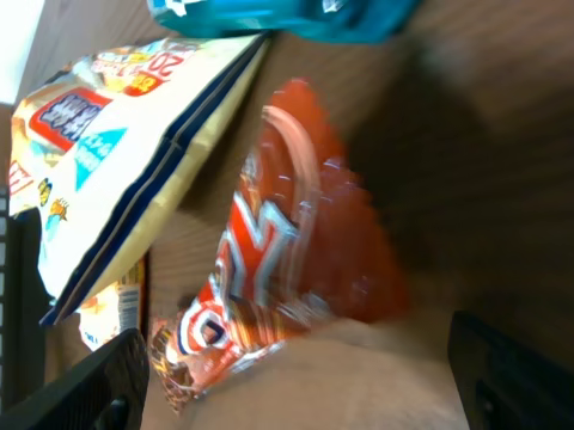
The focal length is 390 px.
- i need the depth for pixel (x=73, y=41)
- About 42.9 centimetres.
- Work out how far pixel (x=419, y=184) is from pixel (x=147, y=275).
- 19.4 centimetres or so.
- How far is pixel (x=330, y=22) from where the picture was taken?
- Close to 10.7 centimetres.
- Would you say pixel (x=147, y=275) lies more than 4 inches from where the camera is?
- Yes.
